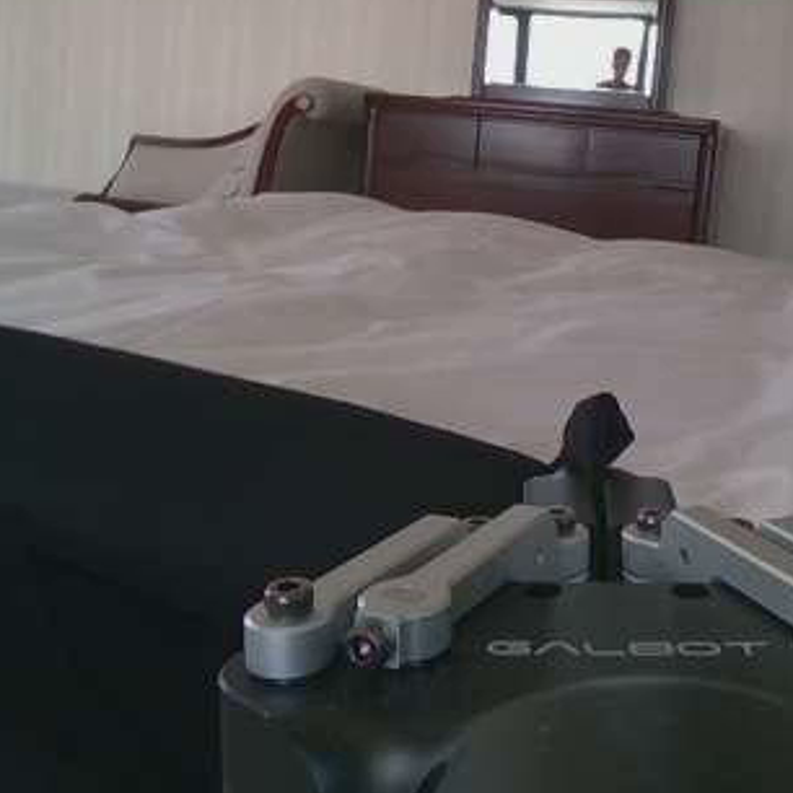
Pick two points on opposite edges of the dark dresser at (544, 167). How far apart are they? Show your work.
Physical span ≈ 111.7 cm
Endpoints: (370, 155), (713, 180)
Span in pixels = √((713 − 370)² + (180 − 155)²) = 344 px
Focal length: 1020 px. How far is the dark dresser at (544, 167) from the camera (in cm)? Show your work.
Distance from the camera = focal length × physical span ÷ span in pixels = 1020 × 111.7 ÷ 344 = 331.2 cm
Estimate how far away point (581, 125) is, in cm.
316.0
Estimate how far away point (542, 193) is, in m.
3.21
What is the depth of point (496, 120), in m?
3.23
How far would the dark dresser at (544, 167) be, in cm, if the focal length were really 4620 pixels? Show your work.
Distance from the camera = focal length × physical span ÷ span in pixels = 4620 × 111.7 ÷ 344 = 1500.2 cm
